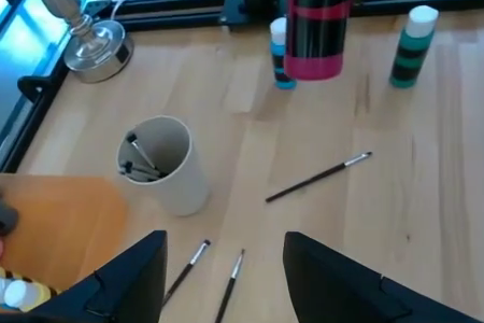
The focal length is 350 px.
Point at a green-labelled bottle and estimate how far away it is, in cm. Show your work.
Location: (411, 47)
Endpoints: (398, 41), (427, 51)
Size in pixels = √((427 - 398)² + (51 - 41)²) = 31 px
Physical size ≈ 3.4 cm
Depth = focal length · physical size / size in pixels = 350 · 3.4 / 31 = 38.4 cm
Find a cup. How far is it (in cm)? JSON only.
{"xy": [162, 165], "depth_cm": 42.7}
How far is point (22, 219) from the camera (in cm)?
54.2
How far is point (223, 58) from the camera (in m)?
0.579
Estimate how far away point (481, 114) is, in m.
0.410
